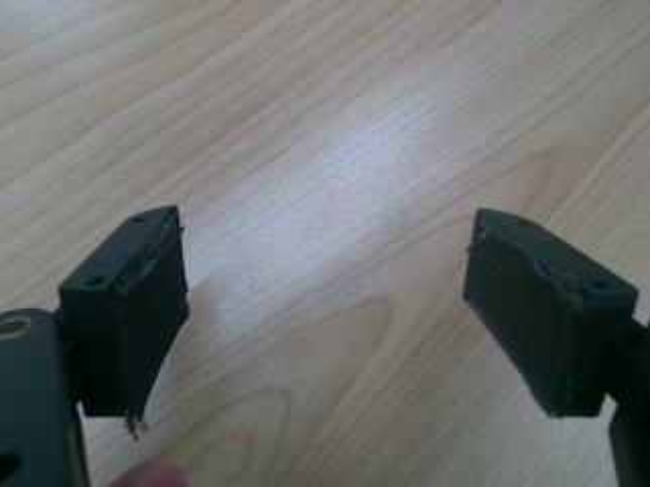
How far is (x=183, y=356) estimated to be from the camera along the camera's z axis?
0.116 meters

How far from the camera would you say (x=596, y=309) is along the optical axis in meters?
0.073

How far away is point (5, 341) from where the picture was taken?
2.51 inches

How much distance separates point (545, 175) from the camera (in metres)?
0.151

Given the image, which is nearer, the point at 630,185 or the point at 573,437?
the point at 573,437

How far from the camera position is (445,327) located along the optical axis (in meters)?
0.128

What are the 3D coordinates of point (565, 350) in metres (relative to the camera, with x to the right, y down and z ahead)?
(0.041, 0.018, 0.077)

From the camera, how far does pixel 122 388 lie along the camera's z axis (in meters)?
0.072

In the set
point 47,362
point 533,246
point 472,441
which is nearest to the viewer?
point 47,362

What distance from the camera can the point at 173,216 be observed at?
0.096 m

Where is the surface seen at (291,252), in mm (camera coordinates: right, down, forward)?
(-10, 3, 130)

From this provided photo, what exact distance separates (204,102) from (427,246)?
0.282ft

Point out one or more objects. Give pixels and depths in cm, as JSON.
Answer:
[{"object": "table", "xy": [295, 104], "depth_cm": 14.8}]

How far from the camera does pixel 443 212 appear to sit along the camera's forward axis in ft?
0.462

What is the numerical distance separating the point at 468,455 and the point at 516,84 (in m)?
0.126

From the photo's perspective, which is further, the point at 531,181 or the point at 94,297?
the point at 531,181
